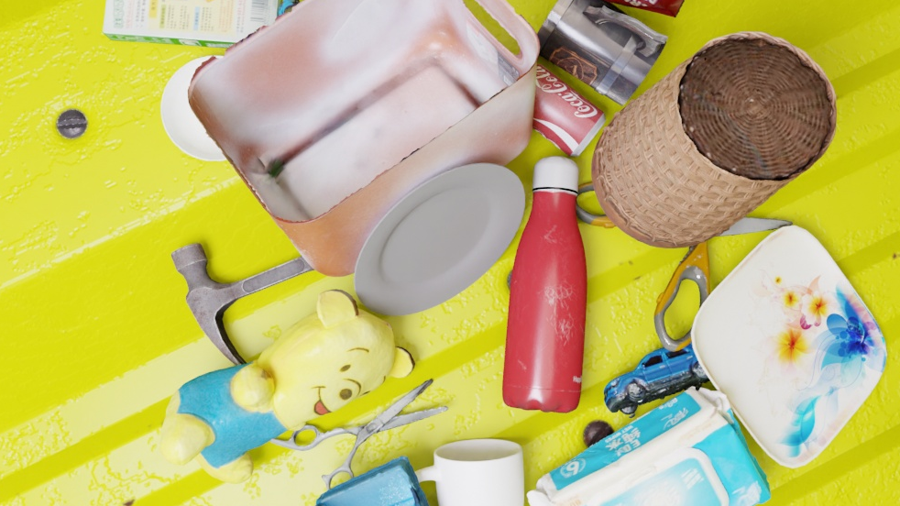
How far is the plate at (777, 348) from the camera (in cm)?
79.6
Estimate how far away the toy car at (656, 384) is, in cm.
80.0
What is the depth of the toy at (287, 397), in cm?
74.4
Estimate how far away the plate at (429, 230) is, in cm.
75.4
